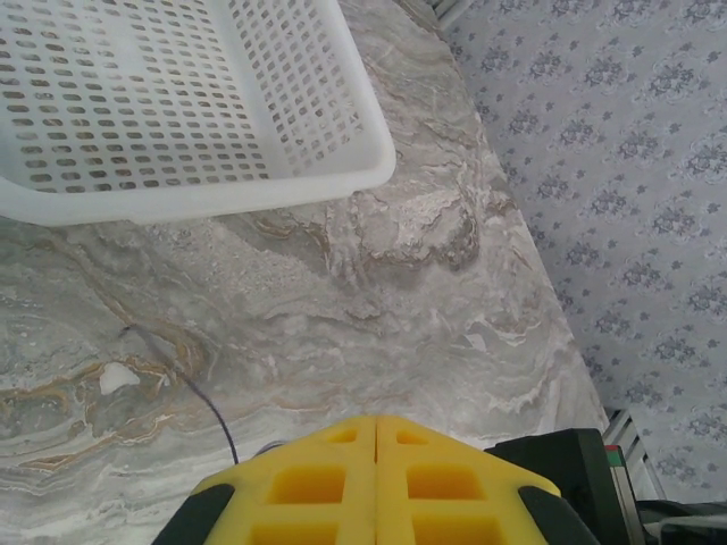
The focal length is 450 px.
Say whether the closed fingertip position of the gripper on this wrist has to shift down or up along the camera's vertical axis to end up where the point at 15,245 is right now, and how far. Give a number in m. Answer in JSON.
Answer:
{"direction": "up", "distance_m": 0.051}

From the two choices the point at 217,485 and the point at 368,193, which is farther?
the point at 368,193

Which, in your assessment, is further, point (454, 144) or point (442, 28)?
point (442, 28)

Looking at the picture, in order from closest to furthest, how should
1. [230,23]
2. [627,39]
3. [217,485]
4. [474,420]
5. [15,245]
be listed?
1. [217,485]
2. [15,245]
3. [230,23]
4. [474,420]
5. [627,39]

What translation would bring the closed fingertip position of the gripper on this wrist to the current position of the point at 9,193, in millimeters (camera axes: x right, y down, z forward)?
(-142, -66, 80)

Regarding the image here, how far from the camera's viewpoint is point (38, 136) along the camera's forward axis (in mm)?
275

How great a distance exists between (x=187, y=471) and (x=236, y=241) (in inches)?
6.55

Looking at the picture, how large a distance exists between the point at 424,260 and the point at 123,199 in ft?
1.11

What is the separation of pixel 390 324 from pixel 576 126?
0.46m

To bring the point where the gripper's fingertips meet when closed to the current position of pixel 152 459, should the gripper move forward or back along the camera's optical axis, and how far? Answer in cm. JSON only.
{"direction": "forward", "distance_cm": 17.3}

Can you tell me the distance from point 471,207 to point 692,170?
0.29 m

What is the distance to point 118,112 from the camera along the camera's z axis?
12.34 inches

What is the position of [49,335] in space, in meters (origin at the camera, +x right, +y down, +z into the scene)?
(-0.183, 0.036, 0.252)

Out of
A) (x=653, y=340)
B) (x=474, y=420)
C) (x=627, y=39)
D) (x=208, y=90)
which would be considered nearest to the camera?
(x=208, y=90)

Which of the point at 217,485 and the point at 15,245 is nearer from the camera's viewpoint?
the point at 217,485

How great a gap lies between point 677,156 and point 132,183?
2.113 ft

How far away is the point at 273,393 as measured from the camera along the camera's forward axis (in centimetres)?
32.8

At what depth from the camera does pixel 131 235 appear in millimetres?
299

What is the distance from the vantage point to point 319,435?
81 mm

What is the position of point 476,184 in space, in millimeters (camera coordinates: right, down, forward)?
(148, -122, 614)

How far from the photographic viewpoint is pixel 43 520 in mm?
226

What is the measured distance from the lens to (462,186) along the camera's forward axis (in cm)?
58.9

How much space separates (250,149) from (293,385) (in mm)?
199

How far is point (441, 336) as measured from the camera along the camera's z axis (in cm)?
46.8

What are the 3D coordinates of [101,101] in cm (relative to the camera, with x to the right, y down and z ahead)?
(-18.7, -12.0, 30.8)

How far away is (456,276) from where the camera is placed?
51.7 cm

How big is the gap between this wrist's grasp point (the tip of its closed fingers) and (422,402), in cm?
34.1
